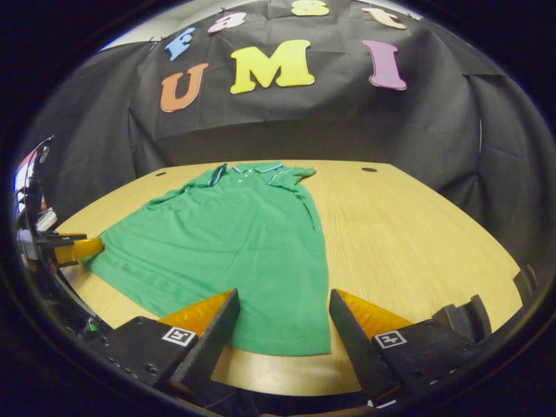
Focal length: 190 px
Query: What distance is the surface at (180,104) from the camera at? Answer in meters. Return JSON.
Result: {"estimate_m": 0.66}
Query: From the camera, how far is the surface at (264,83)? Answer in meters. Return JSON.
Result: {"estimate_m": 0.57}
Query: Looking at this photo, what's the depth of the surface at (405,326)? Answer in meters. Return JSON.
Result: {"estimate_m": 0.06}
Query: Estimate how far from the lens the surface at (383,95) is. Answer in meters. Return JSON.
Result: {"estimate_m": 0.47}
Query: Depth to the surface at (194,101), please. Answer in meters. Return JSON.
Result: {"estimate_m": 0.65}
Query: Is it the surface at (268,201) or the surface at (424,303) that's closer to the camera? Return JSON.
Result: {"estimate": "surface at (424,303)"}
